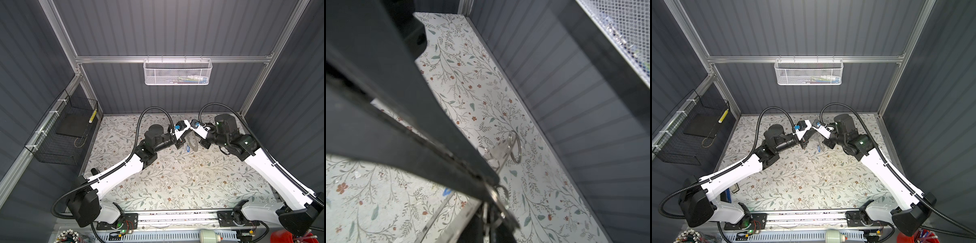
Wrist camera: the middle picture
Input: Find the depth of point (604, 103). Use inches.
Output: 16.2 inches or so.
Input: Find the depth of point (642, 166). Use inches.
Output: 15.5 inches or so.
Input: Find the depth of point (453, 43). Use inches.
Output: 23.0 inches or so.
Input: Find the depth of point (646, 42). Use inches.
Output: 10.3 inches or so.
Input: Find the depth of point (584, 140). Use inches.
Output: 19.4 inches or so.
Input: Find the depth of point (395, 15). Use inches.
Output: 2.7 inches or so.
